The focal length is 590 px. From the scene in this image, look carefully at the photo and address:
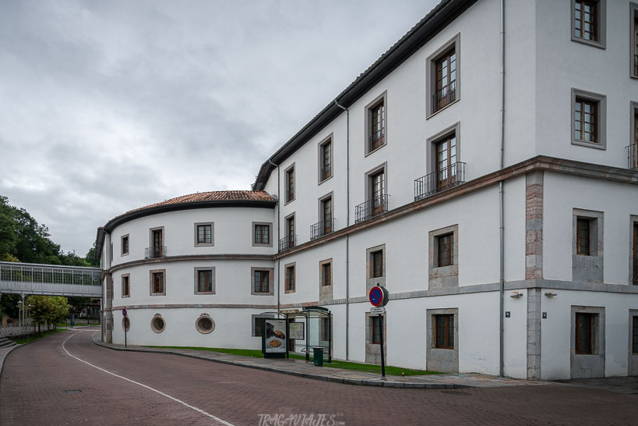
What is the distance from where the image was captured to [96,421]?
31.8 feet

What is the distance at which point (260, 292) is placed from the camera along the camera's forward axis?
129ft

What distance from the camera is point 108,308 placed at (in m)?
47.9

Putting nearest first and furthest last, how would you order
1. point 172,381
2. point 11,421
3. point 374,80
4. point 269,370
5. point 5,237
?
point 11,421
point 172,381
point 269,370
point 374,80
point 5,237

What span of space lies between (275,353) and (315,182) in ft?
34.2

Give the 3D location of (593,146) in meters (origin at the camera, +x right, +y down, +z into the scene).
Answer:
(8.28, -2.02, 18.04)

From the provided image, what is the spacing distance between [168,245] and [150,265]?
209 cm

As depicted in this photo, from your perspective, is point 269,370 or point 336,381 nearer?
point 336,381

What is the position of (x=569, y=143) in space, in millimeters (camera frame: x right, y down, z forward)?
(7387, -2071, 17608)

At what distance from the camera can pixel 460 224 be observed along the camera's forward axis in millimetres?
20016

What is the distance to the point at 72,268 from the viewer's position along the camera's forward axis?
54.1 meters

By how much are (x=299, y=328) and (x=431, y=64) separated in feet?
41.1

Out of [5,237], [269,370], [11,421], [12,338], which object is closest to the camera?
[11,421]

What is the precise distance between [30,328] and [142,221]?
22.6m

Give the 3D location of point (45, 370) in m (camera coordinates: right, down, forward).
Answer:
(-9.44, 5.45, 20.02)

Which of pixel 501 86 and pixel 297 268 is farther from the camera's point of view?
pixel 297 268

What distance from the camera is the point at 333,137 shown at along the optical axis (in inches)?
1208

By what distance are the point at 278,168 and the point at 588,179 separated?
24.5 meters

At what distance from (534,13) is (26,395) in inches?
665

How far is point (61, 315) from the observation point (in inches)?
2531

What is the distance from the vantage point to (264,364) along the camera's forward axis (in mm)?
22837

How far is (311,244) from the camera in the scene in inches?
1282

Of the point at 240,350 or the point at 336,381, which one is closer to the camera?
the point at 336,381
